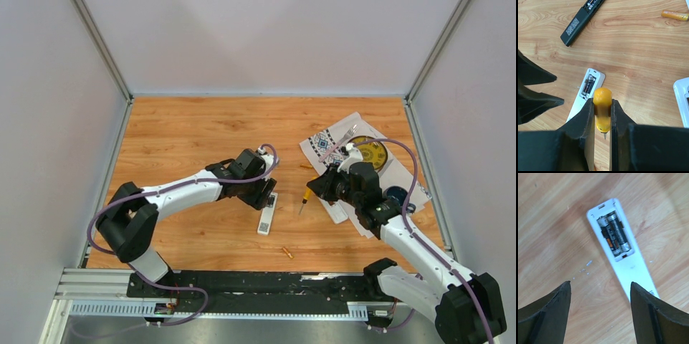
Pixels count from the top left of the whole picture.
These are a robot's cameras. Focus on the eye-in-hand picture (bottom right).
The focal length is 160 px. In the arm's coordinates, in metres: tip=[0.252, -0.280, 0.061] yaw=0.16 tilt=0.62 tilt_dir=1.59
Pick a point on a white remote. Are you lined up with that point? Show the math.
White remote: pixel (635, 267)
Where the gripper would land if lowered vertically: (595, 267)
Gap right in the picture ≈ 0.043 m
Gap up in the picture ≈ 0.005 m
Picture right, in the arm's axes = (cos(yaw), sin(yaw)) = (cos(0.16), sin(0.16)) = (0.987, 0.159)
Picture up, in the arm's axes = (-sin(yaw), cos(yaw)) = (-0.159, 0.987)
Move = gap right × picture right + gap up × picture up = 0.043 × (0.987, 0.159) + 0.005 × (-0.159, 0.987) = (0.042, 0.012) m
Goal = tip + move = (0.252, -0.280) + (0.042, 0.012) = (0.294, -0.268) m
Distance to move = √(0.042² + 0.012²) = 0.044 m
Lined up (within 0.02 m)? 0.044 ≥ 0.02, so no
